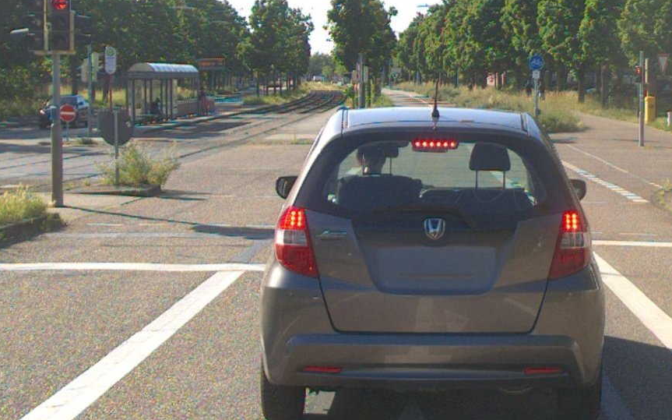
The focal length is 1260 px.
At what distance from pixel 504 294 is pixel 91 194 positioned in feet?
56.5

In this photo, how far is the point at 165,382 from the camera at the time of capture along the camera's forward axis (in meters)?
7.34

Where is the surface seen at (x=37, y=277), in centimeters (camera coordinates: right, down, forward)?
(-265, 57, 1173)

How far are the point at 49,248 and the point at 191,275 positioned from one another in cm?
312

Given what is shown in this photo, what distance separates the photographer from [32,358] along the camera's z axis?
806cm

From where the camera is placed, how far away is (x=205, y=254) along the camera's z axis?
1361cm

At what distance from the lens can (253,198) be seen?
2153 cm

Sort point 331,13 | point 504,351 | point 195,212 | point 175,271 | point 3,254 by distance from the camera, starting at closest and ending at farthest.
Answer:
point 504,351
point 175,271
point 3,254
point 195,212
point 331,13

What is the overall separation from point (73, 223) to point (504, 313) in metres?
12.3

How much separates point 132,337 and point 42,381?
4.78 feet

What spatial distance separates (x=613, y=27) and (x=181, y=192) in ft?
149

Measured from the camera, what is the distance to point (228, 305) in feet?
33.0

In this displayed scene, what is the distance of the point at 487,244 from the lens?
224 inches

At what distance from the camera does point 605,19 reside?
63934 mm

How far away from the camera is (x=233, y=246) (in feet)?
46.8

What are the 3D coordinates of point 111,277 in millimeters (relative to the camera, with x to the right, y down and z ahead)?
(-2019, 564, 11766)

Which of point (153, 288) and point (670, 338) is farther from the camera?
point (153, 288)

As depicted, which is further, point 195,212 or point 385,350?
point 195,212

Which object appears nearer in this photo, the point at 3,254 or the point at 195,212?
the point at 3,254

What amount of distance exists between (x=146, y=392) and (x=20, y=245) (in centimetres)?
781

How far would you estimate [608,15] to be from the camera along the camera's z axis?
64.6 m

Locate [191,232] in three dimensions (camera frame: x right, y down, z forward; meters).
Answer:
(-1.77, 0.25, 15.86)

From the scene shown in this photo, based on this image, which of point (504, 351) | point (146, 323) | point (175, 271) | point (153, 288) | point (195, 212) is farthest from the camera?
point (195, 212)
